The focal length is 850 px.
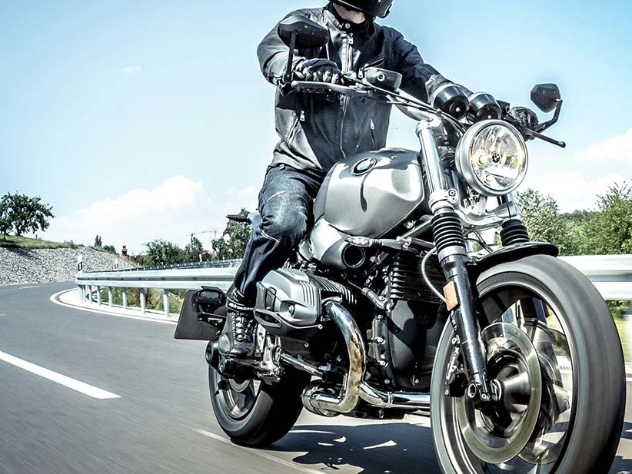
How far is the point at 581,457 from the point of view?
7.86 feet

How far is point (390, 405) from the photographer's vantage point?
3.17 m

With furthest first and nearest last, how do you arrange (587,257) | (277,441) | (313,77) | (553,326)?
(587,257)
(277,441)
(313,77)
(553,326)

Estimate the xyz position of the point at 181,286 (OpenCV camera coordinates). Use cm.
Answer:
(-238, 88, 1504)

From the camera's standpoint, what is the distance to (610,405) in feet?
7.91

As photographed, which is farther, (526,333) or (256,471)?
(256,471)

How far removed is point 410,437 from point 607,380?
2284 millimetres

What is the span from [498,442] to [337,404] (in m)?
0.78

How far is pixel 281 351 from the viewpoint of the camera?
397 centimetres

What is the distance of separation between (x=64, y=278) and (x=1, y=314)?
2237 inches

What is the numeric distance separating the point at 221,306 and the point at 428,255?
1.96 metres

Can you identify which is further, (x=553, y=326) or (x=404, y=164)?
(x=404, y=164)

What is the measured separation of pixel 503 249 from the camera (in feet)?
9.39

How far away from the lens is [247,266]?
4158mm

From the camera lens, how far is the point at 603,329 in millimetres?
2481

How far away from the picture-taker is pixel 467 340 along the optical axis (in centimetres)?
281

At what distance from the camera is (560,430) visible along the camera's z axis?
260 cm

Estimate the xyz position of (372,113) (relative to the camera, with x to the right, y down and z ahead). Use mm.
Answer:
(273, -597, 4064)

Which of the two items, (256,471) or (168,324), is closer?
(256,471)

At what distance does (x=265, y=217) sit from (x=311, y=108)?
0.57 meters

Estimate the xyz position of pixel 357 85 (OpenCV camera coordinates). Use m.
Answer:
(0.16, -0.59, 3.28)

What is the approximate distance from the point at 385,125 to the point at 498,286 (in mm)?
1505

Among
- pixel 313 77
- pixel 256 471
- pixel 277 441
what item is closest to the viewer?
pixel 313 77
